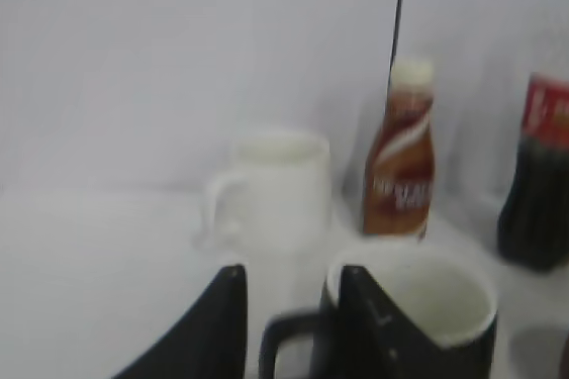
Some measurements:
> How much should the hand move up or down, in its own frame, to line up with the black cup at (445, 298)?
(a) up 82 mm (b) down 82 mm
b
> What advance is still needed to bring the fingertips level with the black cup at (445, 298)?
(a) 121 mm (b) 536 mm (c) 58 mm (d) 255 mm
a
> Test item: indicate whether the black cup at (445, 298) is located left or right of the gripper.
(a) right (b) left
a
